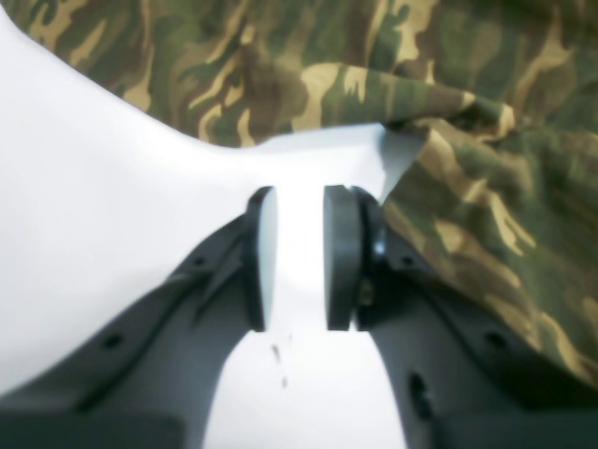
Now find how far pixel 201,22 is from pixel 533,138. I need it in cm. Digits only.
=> 20.2
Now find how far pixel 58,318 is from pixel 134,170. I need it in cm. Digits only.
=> 10.5
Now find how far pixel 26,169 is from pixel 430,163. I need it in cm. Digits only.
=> 26.3
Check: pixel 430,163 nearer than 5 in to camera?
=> No.
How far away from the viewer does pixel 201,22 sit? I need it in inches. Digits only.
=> 8.4
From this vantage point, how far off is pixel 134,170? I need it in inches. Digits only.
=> 8.6
